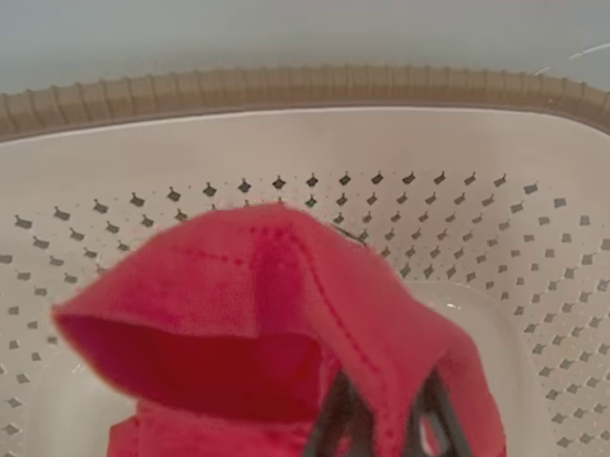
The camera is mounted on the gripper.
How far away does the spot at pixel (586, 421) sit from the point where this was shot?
About 21 cm.
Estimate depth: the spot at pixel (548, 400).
The spot at pixel (548, 400) sits about 23 cm away.
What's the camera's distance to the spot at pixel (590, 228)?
About 21 cm.
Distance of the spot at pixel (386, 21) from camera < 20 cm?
no
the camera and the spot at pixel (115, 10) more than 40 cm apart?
no
